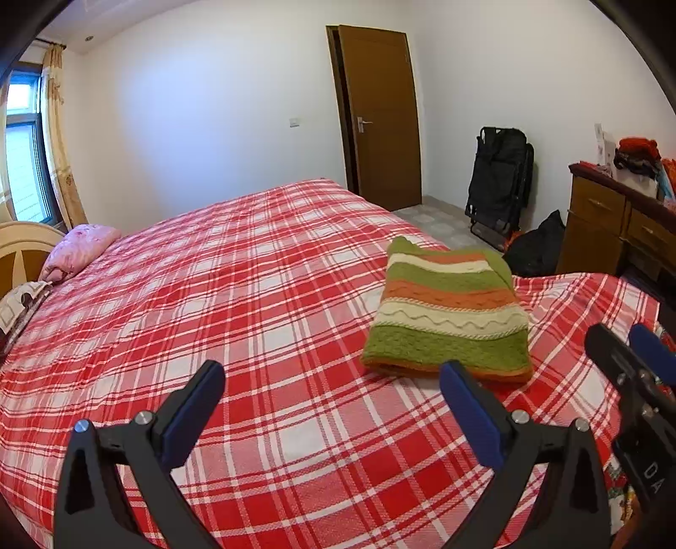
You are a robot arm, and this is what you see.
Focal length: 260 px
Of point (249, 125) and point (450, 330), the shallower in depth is point (450, 330).
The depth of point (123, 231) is 188 cm.
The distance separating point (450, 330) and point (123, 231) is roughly 275 cm.
